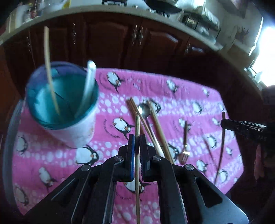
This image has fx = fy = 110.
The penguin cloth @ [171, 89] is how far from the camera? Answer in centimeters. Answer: 33.8 cm
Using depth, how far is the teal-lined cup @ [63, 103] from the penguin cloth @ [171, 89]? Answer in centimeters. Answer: 31.5 cm
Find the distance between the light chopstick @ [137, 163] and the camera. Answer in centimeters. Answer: 11.7 cm
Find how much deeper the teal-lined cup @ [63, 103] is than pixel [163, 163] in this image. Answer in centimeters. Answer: 8.5 cm
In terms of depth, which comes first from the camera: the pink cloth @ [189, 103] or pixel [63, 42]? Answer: the pink cloth @ [189, 103]
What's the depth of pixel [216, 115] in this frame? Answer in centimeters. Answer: 36.7 cm
